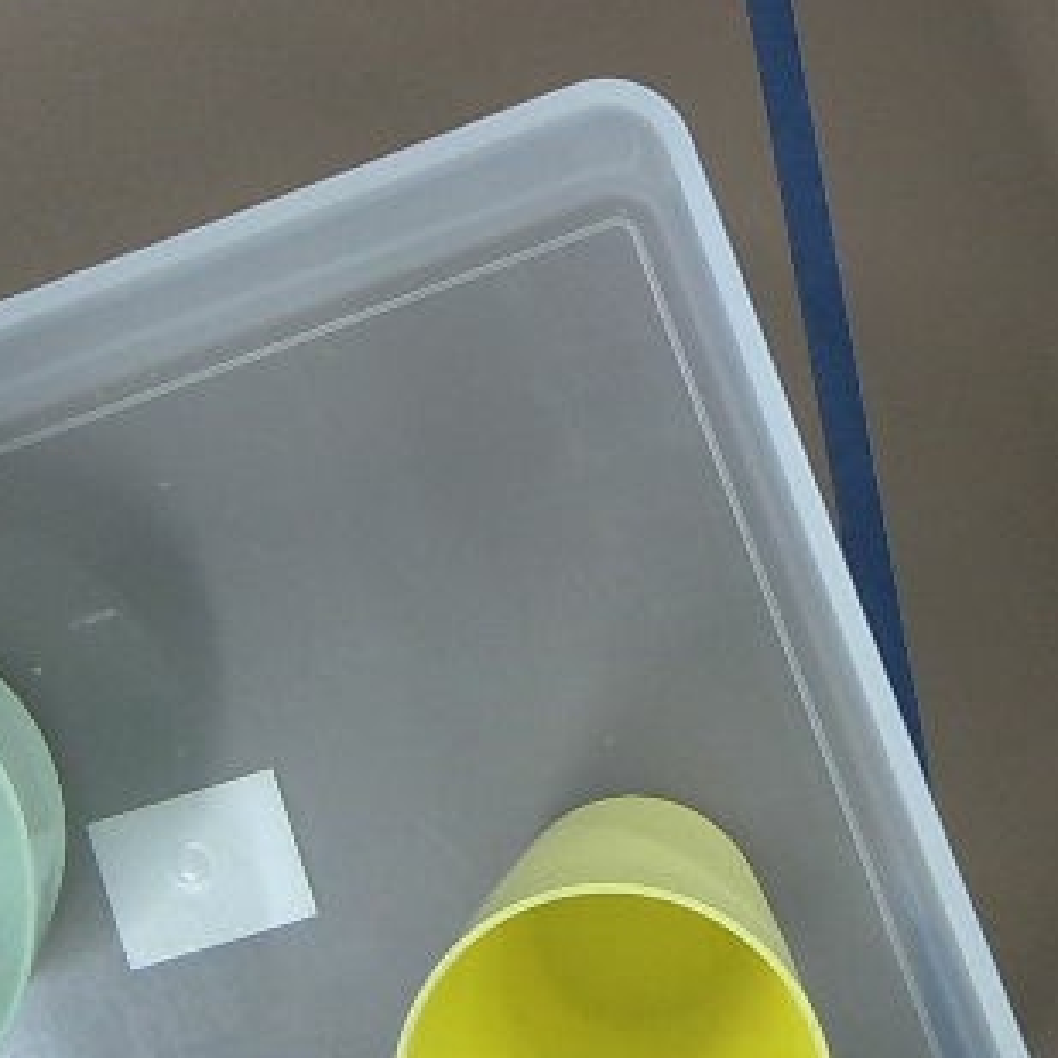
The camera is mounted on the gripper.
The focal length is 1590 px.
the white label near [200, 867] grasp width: 1.8 inches.
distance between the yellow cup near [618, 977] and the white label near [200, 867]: 3.9 inches.
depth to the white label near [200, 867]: 14.3 inches.
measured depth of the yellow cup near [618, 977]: 13.8 inches.
